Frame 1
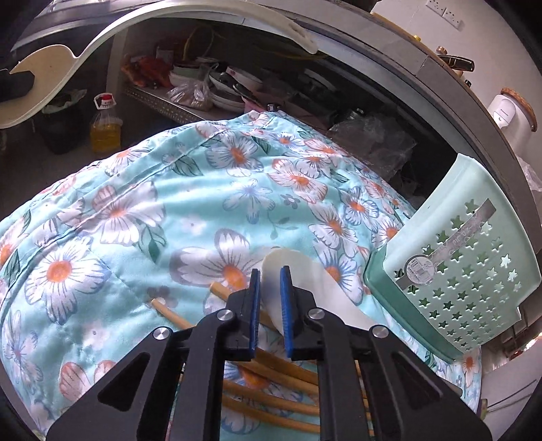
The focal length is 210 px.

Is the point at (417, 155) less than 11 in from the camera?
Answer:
no
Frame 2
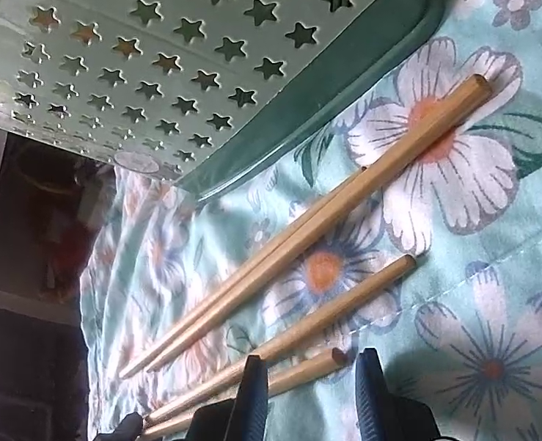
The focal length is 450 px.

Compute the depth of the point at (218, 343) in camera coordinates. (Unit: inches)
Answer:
It's about 7.9 in away.
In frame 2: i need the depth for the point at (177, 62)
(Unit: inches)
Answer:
I'd estimate 6.1 in.
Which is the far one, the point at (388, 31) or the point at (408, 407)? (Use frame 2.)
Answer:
The point at (388, 31) lies farther out.
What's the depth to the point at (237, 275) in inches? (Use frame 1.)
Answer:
5.0 in from the camera.
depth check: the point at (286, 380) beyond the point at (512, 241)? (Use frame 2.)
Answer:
yes
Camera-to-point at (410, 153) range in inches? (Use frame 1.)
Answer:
Depth: 18.0 in.
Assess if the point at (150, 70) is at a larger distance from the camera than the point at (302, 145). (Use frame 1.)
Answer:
yes
